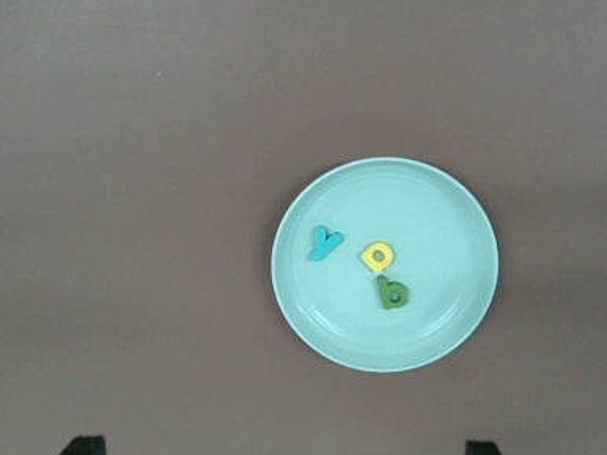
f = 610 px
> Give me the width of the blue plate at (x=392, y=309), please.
It measures about 19.9 cm.
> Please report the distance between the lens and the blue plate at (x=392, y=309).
Depth: 56.9 cm.
